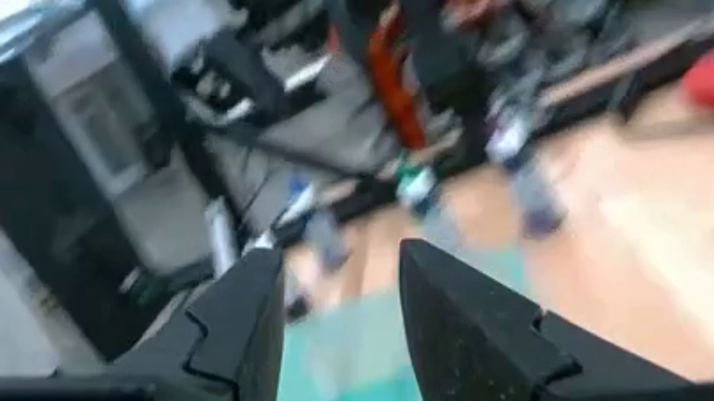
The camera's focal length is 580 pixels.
greater camera distance (the spot at pixel (x=256, y=146), the spot at pixel (x=448, y=384)): the spot at pixel (x=256, y=146)
the spot at pixel (x=437, y=212) or the spot at pixel (x=31, y=251) in front: the spot at pixel (x=437, y=212)
measured distance the spot at pixel (x=448, y=384) to the spot at pixel (x=256, y=146): 69 centimetres
the spot at pixel (x=437, y=212) to the spot at pixel (x=31, y=251) straight line: 253 centimetres
the spot at pixel (x=684, y=18) depth estimate: 258 centimetres
